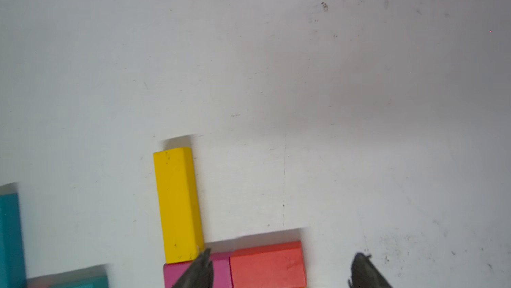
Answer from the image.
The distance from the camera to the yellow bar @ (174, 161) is 20.3cm.
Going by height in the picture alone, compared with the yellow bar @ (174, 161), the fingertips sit lower.
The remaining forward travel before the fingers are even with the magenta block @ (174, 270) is 6.5cm.
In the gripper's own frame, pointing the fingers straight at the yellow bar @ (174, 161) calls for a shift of 9.5cm to the left and 2.2cm down.
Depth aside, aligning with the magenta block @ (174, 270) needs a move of 9.1cm to the left and 9.5cm down.
